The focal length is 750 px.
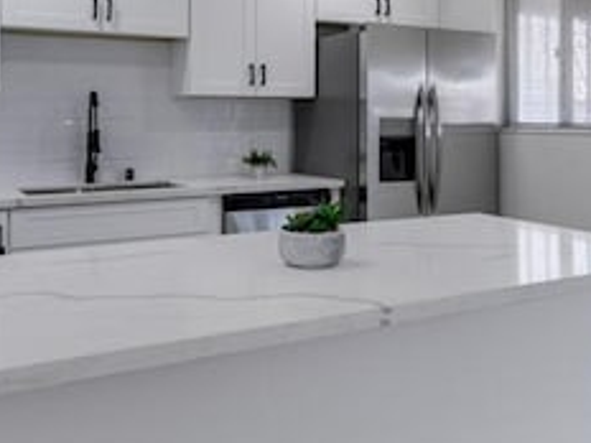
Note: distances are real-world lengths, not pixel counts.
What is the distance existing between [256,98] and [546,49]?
5.54 feet

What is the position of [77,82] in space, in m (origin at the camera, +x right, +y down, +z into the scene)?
(-1.14, -0.75, 3.94)

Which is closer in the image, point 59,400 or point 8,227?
point 59,400

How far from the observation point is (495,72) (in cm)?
426

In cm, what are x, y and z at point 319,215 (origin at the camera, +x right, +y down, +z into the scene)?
(6, -2, 171)

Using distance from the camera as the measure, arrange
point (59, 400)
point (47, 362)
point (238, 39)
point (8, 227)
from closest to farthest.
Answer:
point (47, 362), point (59, 400), point (8, 227), point (238, 39)

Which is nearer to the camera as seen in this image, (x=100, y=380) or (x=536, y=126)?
(x=100, y=380)

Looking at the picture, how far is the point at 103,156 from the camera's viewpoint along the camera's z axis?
4029 mm

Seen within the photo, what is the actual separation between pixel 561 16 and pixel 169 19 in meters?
2.14

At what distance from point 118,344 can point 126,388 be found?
0.30 meters

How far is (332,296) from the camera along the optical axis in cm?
143

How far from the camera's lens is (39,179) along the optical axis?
389 cm

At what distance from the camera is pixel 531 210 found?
4.16 m

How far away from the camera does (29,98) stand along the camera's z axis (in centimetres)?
384

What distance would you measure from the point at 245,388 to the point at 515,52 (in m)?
3.35

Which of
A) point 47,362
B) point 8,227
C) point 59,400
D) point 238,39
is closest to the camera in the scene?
point 47,362

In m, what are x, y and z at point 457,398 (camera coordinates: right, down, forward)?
(0.39, 0.40, 1.82)

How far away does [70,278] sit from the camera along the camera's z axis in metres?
1.58

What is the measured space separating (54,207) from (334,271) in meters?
2.08

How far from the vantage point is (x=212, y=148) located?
4326 mm

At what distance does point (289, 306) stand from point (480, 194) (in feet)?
10.2

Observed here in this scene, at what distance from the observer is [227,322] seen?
127 cm

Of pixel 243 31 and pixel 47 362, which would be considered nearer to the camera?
pixel 47 362
